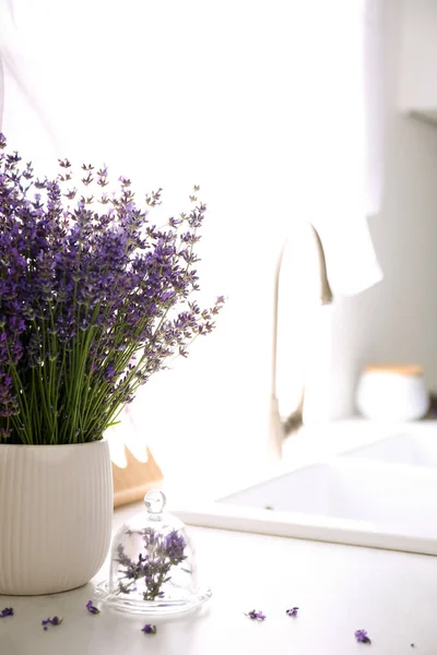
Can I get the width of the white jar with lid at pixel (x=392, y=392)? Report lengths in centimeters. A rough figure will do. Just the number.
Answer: 14
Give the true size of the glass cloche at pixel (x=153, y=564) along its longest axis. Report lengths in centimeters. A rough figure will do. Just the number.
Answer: 12
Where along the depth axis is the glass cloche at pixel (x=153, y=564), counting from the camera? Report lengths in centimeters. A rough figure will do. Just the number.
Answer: 147
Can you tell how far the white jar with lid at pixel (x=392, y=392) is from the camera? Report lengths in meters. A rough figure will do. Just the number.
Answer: 2.92
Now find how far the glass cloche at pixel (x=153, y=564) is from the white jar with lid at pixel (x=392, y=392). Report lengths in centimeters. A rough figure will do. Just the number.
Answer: 151
